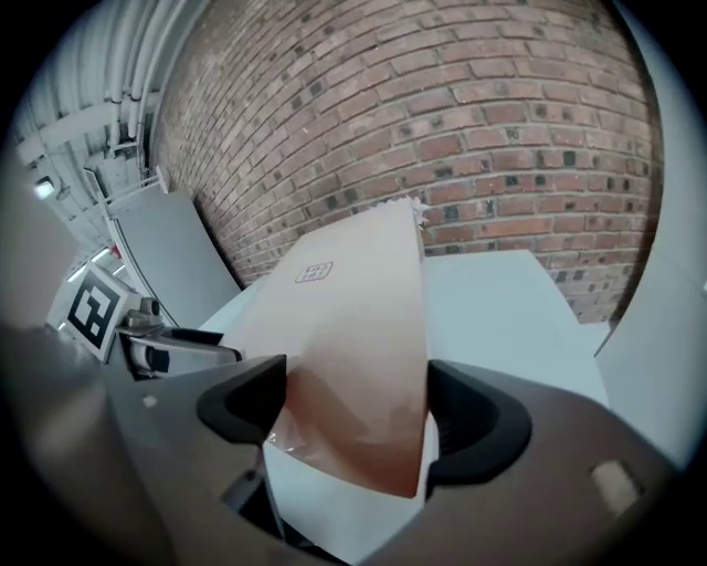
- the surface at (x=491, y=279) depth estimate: 30.1 cm
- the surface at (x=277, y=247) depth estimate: 75.1 cm
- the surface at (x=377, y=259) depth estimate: 12.1 cm
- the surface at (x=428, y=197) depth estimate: 40.1 cm
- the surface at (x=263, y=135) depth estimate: 44.6 cm
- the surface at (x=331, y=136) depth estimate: 39.2 cm
